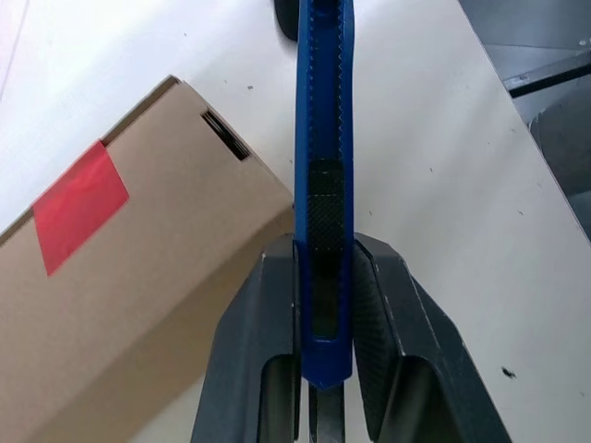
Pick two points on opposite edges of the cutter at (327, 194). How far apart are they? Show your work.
Real size ≈ 1.5 cm
Edges: (295, 194), (353, 194)
Size in pixels = 353 - 295 = 58 px
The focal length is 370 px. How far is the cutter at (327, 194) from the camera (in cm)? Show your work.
Distance = focal length * real size / size in pixels = 370 * 1.5 / 58 = 9.6 cm
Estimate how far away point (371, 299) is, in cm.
6.9
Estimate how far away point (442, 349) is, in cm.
6.1
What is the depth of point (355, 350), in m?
0.082
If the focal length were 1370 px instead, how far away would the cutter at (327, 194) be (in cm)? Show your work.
Distance = focal length * real size / size in pixels = 1370 * 1.5 / 58 = 35.4 cm
